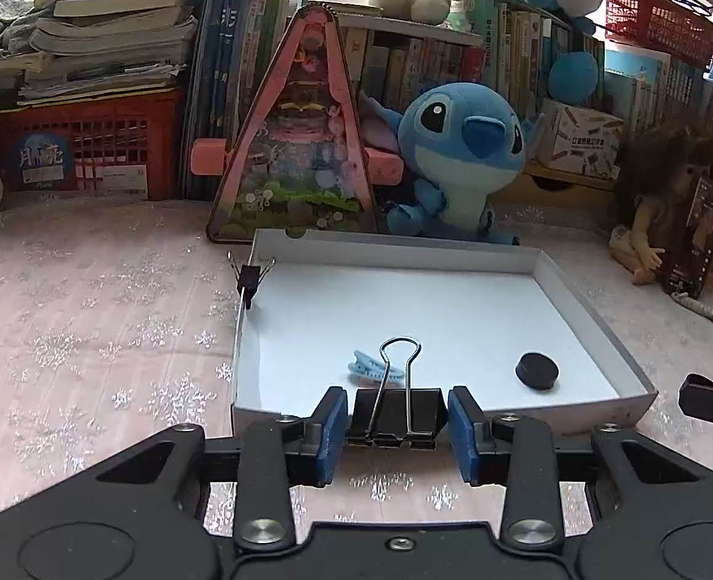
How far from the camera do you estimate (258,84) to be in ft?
1.601

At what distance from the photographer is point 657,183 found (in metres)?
0.515

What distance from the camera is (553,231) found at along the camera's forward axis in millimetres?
583

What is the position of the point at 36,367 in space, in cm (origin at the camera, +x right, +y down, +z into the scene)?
(-23.1, 5.5, 26.8)

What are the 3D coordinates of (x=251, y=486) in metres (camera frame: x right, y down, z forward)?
(-0.019, 0.034, 0.073)

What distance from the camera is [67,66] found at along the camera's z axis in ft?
1.303

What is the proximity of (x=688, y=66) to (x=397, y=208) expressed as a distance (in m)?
0.570

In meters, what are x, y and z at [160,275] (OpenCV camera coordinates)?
(-0.176, -0.013, 0.385)

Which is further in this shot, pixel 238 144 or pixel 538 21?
pixel 538 21

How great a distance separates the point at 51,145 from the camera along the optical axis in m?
0.453

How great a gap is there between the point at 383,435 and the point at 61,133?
526 millimetres

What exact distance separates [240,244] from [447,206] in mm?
220

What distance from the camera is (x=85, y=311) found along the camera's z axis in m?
0.326

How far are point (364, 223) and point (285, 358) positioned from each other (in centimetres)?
20.9

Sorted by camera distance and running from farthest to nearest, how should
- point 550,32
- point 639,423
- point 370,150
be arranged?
point 550,32 → point 370,150 → point 639,423

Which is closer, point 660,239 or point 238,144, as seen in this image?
point 238,144

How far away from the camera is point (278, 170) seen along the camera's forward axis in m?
0.447

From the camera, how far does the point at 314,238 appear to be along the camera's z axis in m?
0.432

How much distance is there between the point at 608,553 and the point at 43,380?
33.1 cm

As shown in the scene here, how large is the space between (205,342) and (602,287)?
17.00 inches

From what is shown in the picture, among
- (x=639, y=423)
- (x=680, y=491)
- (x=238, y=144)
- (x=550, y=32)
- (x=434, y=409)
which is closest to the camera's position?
(x=680, y=491)

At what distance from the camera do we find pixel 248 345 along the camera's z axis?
0.312 metres

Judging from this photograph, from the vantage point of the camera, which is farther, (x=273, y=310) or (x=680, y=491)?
(x=273, y=310)
